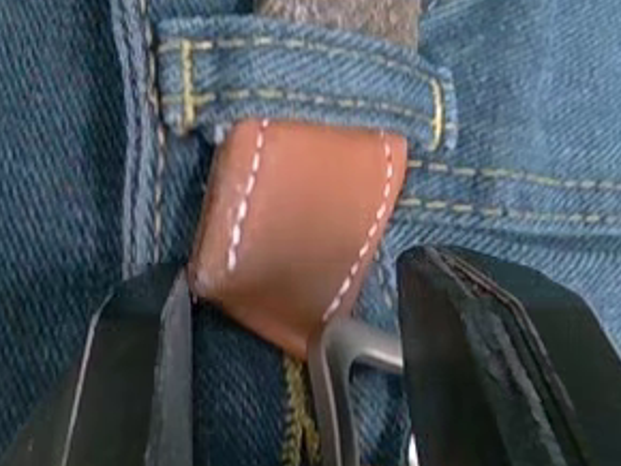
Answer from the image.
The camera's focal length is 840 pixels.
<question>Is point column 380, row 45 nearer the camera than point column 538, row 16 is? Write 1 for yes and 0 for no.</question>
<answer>1</answer>
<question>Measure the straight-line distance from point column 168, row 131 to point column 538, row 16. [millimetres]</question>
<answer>70 mm.</answer>
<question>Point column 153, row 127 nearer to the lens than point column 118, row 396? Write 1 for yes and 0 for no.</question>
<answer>0</answer>
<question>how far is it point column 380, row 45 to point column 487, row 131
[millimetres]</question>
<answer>27 mm.</answer>
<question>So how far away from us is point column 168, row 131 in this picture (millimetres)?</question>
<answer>98 mm.</answer>
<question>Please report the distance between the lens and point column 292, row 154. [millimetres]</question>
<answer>101 mm.</answer>
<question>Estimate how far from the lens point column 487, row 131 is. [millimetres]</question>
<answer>127 mm.</answer>
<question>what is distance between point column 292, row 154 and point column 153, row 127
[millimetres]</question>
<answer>17 mm.</answer>
